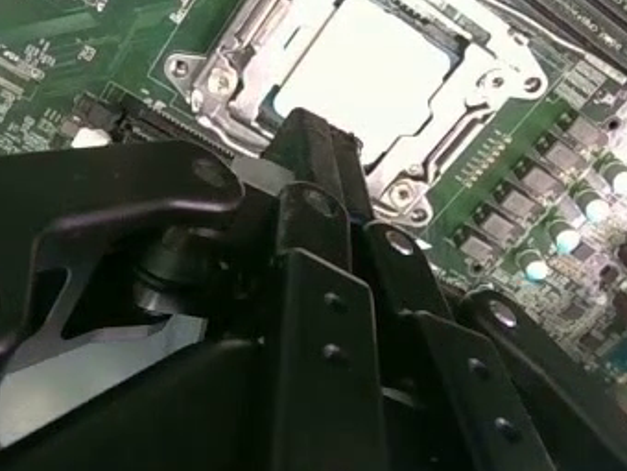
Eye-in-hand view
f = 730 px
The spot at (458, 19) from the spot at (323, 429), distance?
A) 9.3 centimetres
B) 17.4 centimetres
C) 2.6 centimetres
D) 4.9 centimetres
B
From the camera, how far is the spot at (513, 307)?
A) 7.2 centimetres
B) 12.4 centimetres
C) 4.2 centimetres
B
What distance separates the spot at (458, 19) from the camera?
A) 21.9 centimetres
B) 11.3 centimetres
A
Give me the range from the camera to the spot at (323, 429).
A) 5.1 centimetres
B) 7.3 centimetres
B
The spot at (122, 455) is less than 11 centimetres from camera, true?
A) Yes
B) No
A
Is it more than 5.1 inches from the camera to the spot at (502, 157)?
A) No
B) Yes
B
